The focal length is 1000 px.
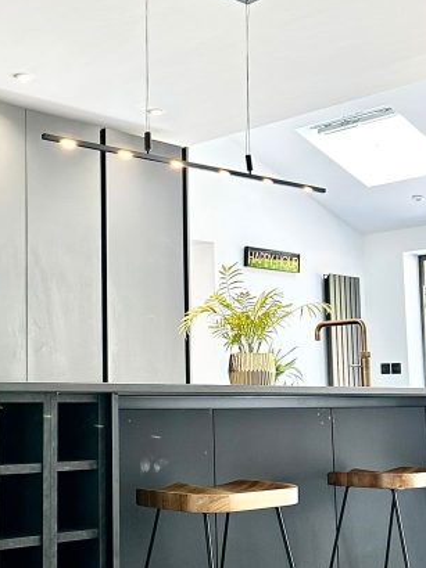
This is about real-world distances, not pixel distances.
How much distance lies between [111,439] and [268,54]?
3.09m

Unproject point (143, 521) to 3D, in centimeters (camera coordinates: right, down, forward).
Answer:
(-19, 66, 275)

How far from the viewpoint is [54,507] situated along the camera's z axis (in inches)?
85.4

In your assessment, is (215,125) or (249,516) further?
(215,125)

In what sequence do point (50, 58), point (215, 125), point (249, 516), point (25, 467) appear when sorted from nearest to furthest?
point (25, 467), point (249, 516), point (50, 58), point (215, 125)

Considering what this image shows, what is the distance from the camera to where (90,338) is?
5.80 metres

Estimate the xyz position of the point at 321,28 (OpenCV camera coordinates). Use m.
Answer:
(0.49, -1.17, 4.65)

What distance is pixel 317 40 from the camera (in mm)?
4806

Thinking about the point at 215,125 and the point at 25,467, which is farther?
the point at 215,125

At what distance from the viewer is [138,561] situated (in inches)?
107

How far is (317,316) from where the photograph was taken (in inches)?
347

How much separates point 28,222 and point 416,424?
2.63 metres

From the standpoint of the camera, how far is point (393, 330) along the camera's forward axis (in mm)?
9124

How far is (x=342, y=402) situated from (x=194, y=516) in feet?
2.46

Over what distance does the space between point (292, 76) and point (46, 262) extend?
169cm

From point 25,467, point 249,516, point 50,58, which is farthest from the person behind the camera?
point 50,58

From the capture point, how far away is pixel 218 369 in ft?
26.8

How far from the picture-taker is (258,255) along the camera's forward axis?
8.35 metres

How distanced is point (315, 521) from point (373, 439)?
45cm

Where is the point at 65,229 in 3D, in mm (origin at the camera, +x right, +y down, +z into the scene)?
(-854, -316, 5761)

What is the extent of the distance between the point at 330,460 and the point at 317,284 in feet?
18.2

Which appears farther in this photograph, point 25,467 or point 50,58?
point 50,58

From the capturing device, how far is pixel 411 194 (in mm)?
8457
